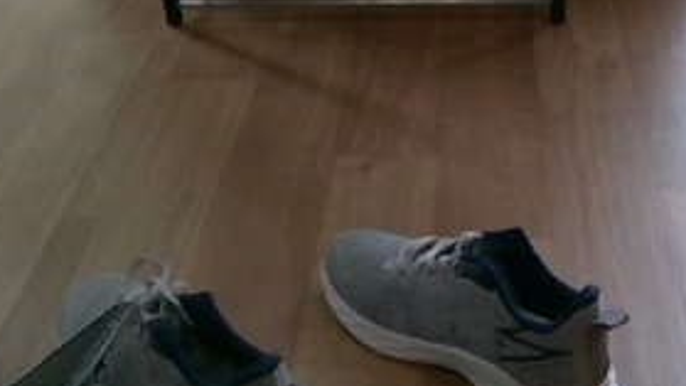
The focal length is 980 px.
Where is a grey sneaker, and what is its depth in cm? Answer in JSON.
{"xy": [470, 303], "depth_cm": 68.3}
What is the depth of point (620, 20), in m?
1.229
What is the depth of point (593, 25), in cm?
122.3
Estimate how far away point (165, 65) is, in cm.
114.6
